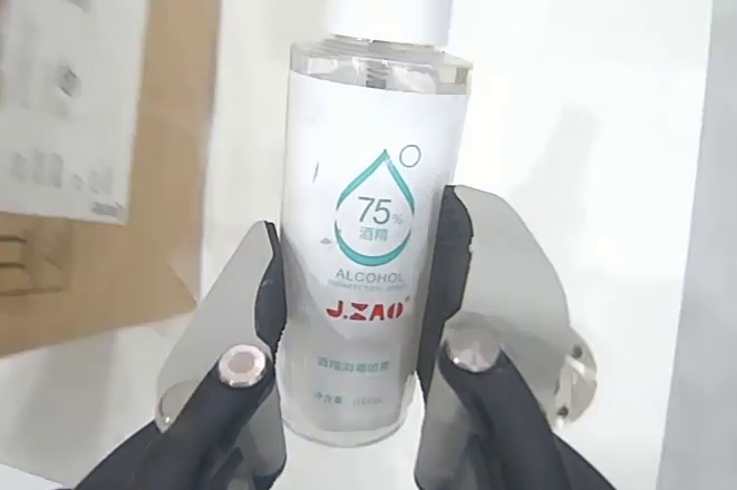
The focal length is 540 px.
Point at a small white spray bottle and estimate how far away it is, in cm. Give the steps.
Position in the image: (376, 94)
Endpoints: (289, 95), (463, 112)
Apparent size = √((463 − 289)² + (112 − 95)²) = 175 px
Real size ≈ 3.5 cm
Depth = focal length × real size ÷ apparent size = 540 × 3.5 ÷ 175 = 10.8 cm
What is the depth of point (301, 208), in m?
0.114
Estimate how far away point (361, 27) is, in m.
0.105
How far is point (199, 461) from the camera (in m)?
0.072
